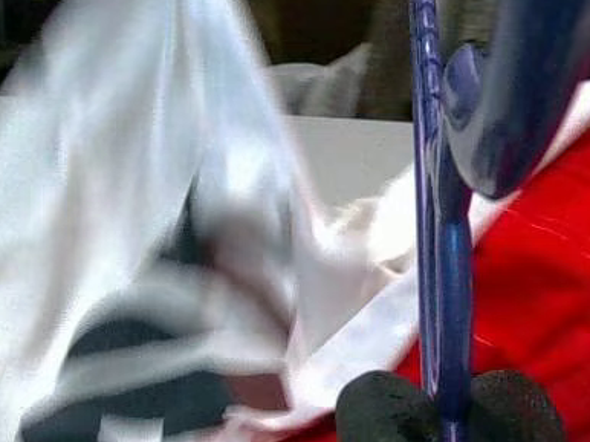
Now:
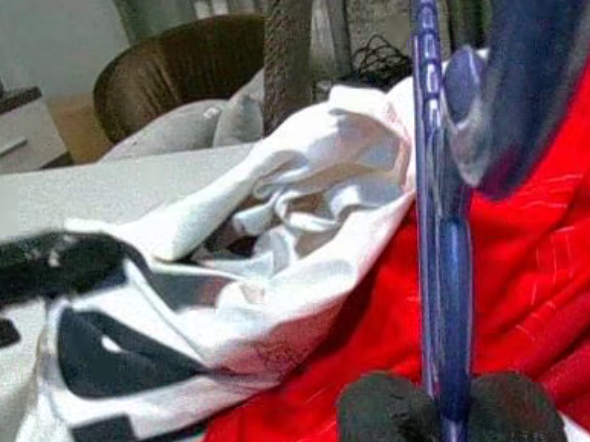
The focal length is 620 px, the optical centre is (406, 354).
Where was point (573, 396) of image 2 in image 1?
out of view
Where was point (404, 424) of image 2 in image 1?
on the gripper
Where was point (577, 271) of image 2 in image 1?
out of view
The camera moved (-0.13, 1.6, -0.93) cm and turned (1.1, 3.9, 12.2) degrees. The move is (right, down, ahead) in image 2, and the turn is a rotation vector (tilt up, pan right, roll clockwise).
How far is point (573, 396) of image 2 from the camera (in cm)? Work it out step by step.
Same point in image 1: out of view, so can't triangulate
Depth by eye: about 21.0 cm
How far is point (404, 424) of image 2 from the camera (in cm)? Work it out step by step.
Same point in image 1: it moves with the camera, so can't triangulate
Depth by eye: about 7.9 cm
